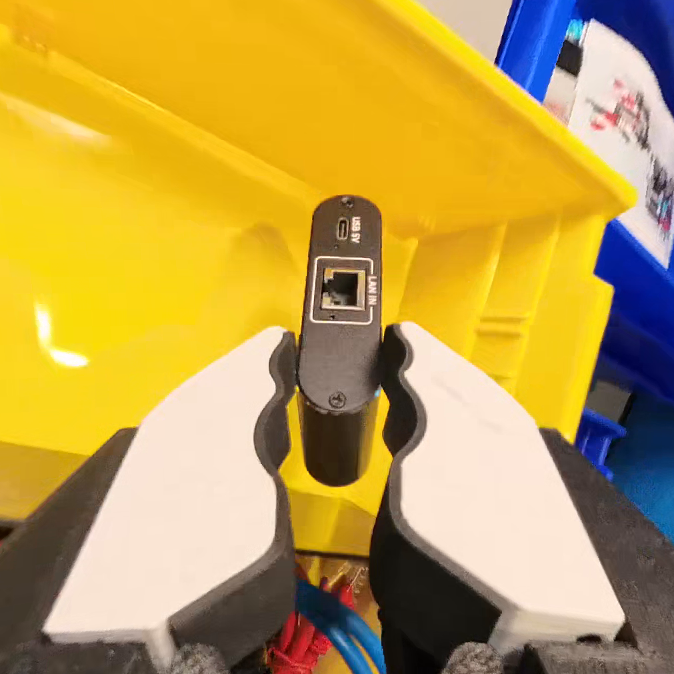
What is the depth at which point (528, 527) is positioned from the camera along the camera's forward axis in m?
0.073

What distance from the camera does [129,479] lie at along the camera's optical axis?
3.25 inches

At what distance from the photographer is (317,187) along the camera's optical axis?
9.26 inches

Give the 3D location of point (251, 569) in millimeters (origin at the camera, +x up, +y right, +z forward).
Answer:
(-31, -11, 68)

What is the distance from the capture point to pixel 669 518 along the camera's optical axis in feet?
1.445

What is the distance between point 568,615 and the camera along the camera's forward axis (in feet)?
0.203

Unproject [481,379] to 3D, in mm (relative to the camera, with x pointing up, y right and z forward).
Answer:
(-10, 29, 106)

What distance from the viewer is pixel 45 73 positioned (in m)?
0.188

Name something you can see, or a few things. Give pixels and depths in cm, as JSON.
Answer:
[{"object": "black switch", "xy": [341, 283], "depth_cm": 14.5}, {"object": "yellow bin", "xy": [121, 76], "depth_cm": 19.2}]

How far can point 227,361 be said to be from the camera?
0.113 meters

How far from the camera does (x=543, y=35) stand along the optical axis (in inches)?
10.93
